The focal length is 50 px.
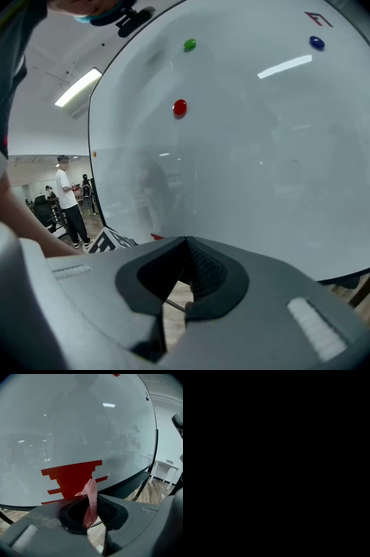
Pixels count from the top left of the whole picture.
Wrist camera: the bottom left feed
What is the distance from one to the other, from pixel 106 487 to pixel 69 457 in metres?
0.12

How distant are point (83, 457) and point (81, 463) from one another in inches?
0.46

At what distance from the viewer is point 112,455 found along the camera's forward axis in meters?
0.13

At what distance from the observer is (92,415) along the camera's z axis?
0.08m

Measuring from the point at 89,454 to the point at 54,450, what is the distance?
62 mm

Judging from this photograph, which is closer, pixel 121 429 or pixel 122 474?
pixel 121 429

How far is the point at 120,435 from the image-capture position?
0.12 m

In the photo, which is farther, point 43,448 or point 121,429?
point 121,429

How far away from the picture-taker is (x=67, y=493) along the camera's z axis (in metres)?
0.10

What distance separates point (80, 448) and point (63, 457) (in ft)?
0.11

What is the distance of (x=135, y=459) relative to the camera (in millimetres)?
176

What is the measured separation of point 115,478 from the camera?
5.81 inches

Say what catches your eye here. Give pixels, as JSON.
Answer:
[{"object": "pink mesh cloth", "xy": [90, 497]}]

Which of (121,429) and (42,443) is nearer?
(42,443)

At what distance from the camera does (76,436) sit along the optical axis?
8.4 cm

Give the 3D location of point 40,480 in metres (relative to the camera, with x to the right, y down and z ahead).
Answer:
(-0.089, 0.026, 0.072)

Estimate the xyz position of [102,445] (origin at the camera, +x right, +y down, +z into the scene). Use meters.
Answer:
(0.024, -0.042, 0.110)

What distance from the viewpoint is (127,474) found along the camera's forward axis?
0.561 feet
